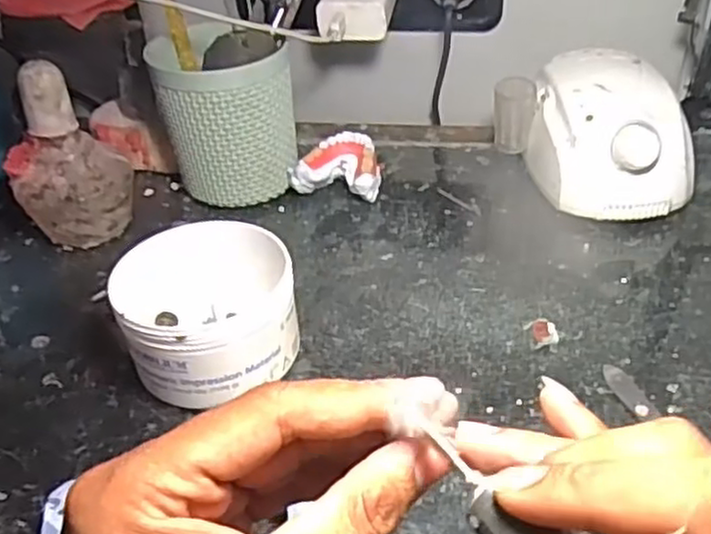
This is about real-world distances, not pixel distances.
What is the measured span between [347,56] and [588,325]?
346mm

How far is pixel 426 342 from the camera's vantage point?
423 millimetres

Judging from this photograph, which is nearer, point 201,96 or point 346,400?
point 346,400

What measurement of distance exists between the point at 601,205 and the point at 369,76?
0.259 metres

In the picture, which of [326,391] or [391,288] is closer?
[326,391]

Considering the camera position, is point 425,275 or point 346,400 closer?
point 346,400

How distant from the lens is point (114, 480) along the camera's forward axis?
0.184m

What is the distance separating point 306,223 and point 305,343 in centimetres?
12.8

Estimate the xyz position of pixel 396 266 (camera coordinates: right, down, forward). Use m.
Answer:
(0.028, 0.000, 0.482)

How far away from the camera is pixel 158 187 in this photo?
1.933 feet

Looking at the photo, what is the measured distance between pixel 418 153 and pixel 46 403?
1.124 ft

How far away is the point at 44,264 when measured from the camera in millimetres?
515

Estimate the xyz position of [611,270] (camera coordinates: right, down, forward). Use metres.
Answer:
(0.168, 0.002, 0.461)

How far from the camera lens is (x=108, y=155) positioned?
0.510 meters

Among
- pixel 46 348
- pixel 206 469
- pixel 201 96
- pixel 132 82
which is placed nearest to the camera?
pixel 206 469

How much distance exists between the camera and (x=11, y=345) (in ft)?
1.462

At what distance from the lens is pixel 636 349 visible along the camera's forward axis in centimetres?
40.5

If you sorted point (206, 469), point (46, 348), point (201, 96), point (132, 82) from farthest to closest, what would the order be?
1. point (132, 82)
2. point (201, 96)
3. point (46, 348)
4. point (206, 469)

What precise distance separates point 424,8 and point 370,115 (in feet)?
0.360

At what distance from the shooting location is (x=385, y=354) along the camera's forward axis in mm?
418

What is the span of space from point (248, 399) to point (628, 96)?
396mm

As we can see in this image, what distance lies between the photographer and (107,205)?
510 millimetres

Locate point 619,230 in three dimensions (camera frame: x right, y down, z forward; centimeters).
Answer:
(18.6, -2.6, 49.4)
